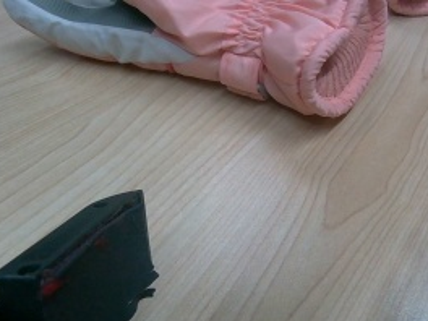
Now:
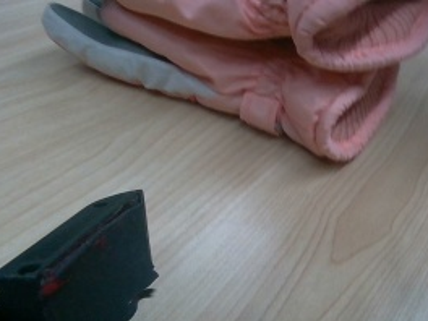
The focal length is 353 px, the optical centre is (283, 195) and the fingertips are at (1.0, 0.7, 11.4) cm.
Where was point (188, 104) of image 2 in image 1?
[167, 77]
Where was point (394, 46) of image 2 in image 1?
out of view
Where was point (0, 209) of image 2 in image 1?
out of view
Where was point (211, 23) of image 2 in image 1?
out of view
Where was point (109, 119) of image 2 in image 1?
[84, 100]
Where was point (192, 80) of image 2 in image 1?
[166, 45]
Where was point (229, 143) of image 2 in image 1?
[212, 114]
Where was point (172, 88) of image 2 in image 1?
[147, 58]
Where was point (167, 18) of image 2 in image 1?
out of view
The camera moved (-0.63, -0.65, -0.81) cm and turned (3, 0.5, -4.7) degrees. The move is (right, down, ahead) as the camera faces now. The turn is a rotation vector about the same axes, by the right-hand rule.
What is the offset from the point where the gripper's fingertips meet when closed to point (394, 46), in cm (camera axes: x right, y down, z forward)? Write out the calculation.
Same point in image 1: out of view, so can't triangulate
Depth by eye ≈ 16.4 cm
Right of the camera = (x - centre x) × depth / focal length = (394 - 283) × 16.4 / 353 = 5.2 cm
Down from the camera = (y - centre y) × depth / focal length = (46 - 195) × 16.4 / 353 = -6.9 cm
Offset = (right, down, depth) - fingertips = (5.2, -6.9, 16.4) - (1.0, 0.7, 11.4) = (4.2, -7.6, 5.0) cm
Between the fingers? no
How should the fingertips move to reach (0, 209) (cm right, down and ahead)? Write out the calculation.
Same point in image 1: out of view, so can't triangulate
Depth by eye ≈ 15.0 cm
Right of the camera ≈ -12.2 cm
Down from the camera ≈ 0.6 cm
Offset = (right, down, depth) - fingertips = (-12.2, 0.6, 15.0) - (1.0, 0.7, 11.4) = (-13.2, -0.1, 3.6) cm
Between the fingers? no
